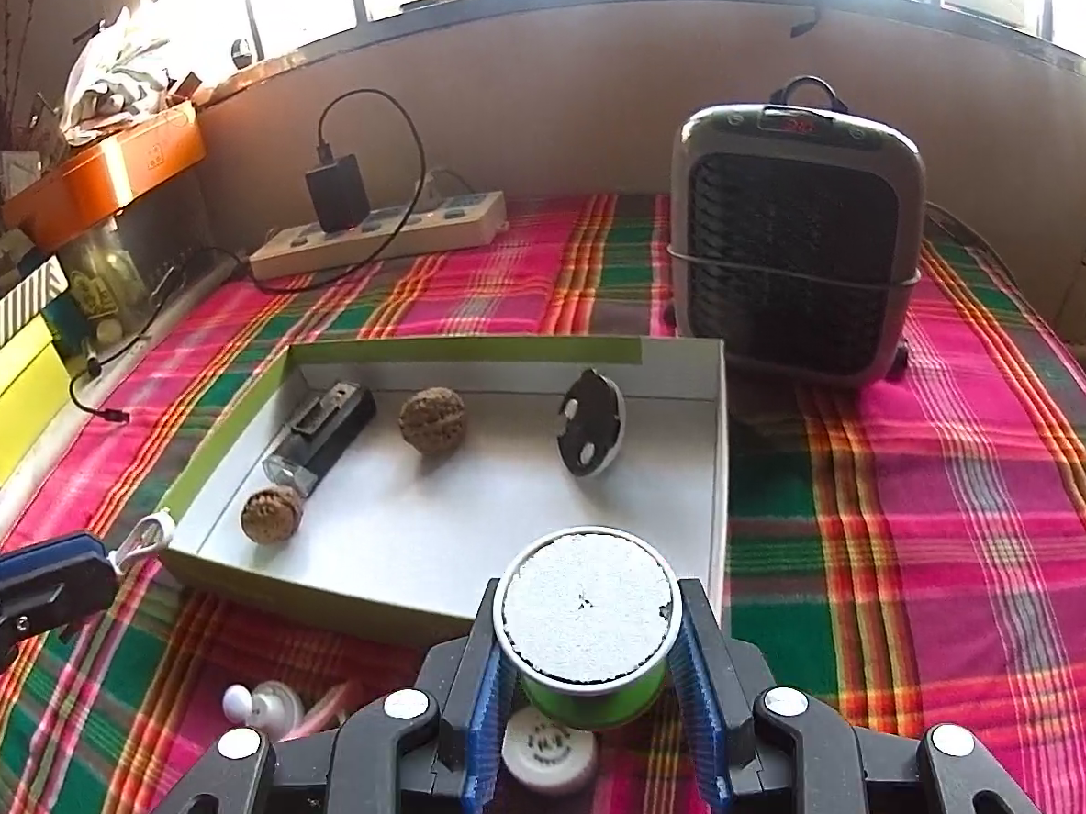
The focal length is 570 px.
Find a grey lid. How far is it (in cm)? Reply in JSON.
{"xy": [587, 618], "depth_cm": 9.7}
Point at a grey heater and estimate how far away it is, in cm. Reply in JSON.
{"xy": [793, 241], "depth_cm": 21.9}
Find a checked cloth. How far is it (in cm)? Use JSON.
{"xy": [959, 572], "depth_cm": 18.3}
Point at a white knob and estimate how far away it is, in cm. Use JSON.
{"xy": [261, 706], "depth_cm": 15.3}
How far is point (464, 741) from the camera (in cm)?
7.2
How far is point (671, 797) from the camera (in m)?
0.144
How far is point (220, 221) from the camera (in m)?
0.544
